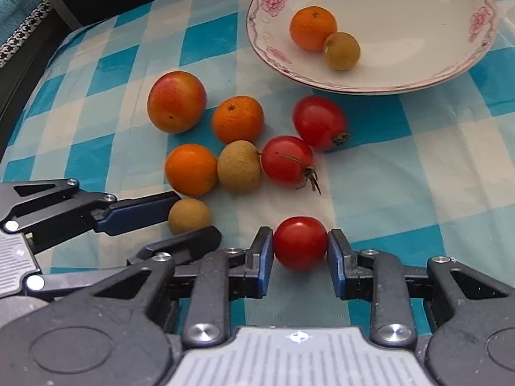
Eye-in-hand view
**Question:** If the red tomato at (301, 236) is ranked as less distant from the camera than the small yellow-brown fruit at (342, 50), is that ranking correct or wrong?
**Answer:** Correct

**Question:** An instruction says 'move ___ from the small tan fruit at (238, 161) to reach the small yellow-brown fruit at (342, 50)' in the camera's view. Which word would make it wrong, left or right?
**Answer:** Left

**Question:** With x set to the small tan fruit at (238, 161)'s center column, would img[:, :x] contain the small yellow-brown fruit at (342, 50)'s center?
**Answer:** No

